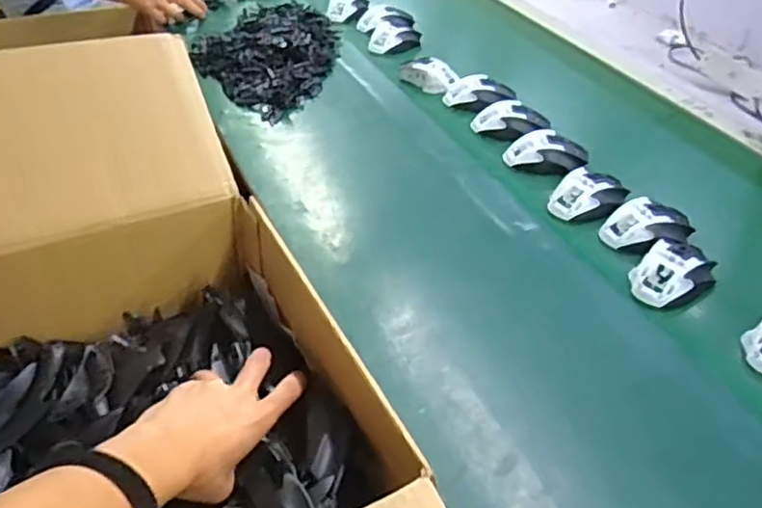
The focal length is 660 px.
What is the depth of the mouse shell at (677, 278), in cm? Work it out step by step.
Edge pixels: (627, 277), (714, 277)
Physical size ≈ 9.3 cm
Size in the image = 714 - 627 = 87 px
Depth = focal length × physical size / size in the image = 660 × 9.3 / 87 = 70.6 cm
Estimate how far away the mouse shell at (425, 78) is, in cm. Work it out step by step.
Edge pixels: (402, 64), (449, 87)
Physical size ≈ 8.6 cm
Size in the image = √((449 - 402)² + (87 - 64)²) = 52 px
Depth = focal length × physical size / size in the image = 660 × 8.6 / 52 = 109.2 cm
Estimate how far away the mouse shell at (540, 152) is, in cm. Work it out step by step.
Edge pixels: (502, 155), (588, 155)
Physical size ≈ 11.9 cm
Size in the image = 588 - 502 = 86 px
Depth = focal length × physical size / size in the image = 660 × 11.9 / 86 = 91.3 cm
